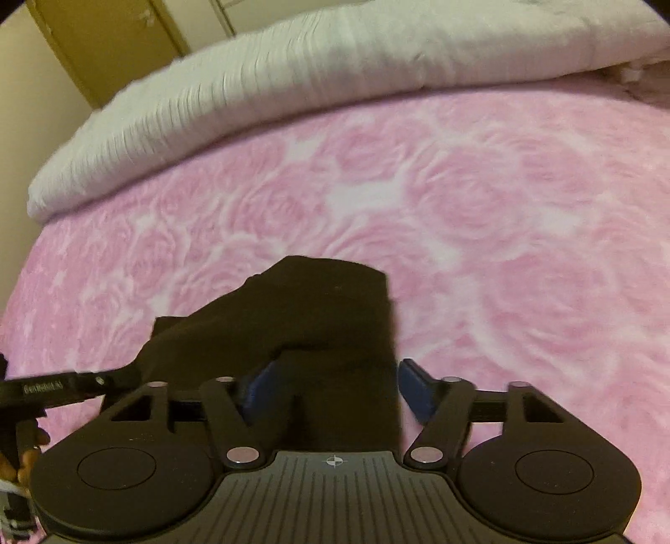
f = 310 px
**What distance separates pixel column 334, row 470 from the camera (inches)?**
2 inches

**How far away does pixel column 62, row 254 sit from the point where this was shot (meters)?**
0.45 meters

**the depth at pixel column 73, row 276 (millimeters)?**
385 millimeters

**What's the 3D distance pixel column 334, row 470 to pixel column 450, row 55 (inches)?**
16 inches

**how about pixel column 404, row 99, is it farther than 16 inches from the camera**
no

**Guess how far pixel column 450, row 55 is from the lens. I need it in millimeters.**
264 millimeters

